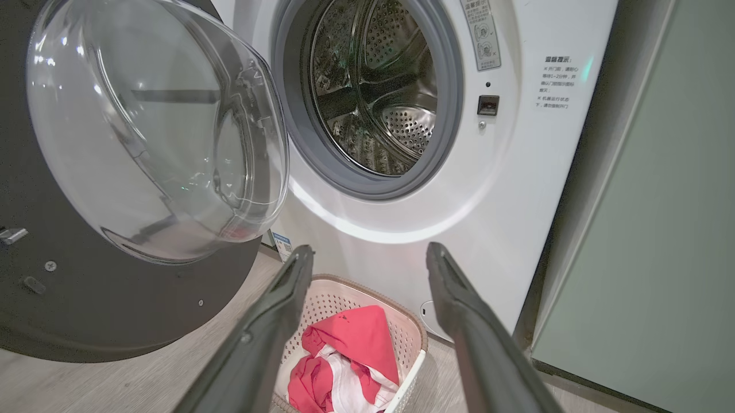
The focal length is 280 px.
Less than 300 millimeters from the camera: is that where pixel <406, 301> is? no
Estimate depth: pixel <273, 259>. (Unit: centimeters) about 89.7 centimeters
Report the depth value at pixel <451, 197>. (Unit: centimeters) about 41.6 centimeters
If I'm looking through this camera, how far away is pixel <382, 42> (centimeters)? about 68.2 centimeters
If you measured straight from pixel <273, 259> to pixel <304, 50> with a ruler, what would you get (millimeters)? about 630 millimeters
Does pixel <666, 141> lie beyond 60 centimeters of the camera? no
